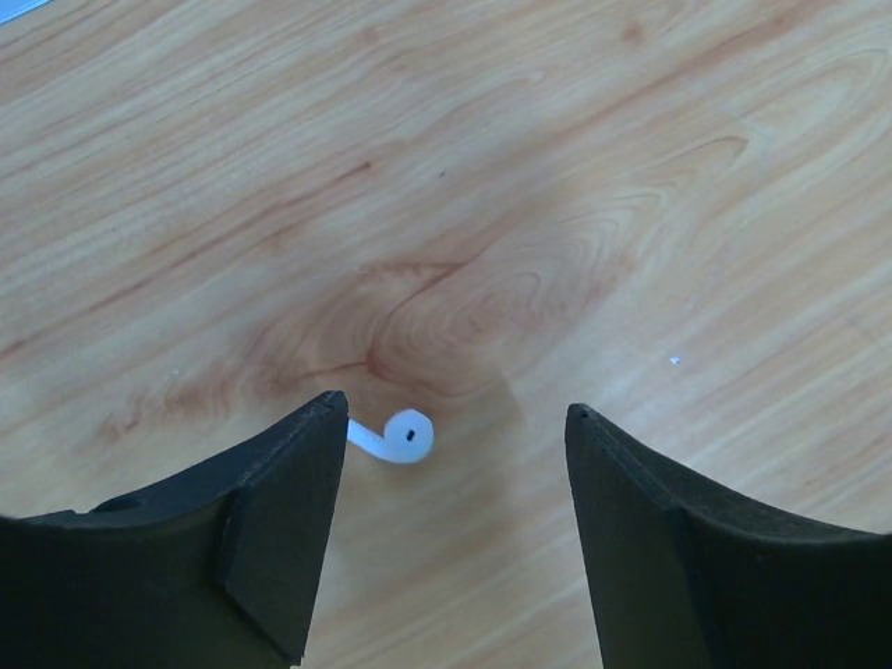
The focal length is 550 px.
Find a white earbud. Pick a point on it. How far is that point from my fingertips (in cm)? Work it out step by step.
Where the fingertips would meet: at (451, 407), depth ~ 14.9 cm
White earbud: at (407, 442), depth ~ 17.8 cm
Forward = object depth - fingertip depth = 17.8 - 14.9 = 2.9 cm
Right of the fingertips ~ -1.5 cm
Down from the fingertips ~ 1.5 cm
Total distance = sqrt(forward**2 + right**2 + down**2) = sqrt(2.9**2 + (-1.5)**2 + 1.5**2) = 3.6 cm
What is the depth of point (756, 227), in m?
0.19
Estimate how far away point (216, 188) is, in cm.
17.7
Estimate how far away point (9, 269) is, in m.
0.17
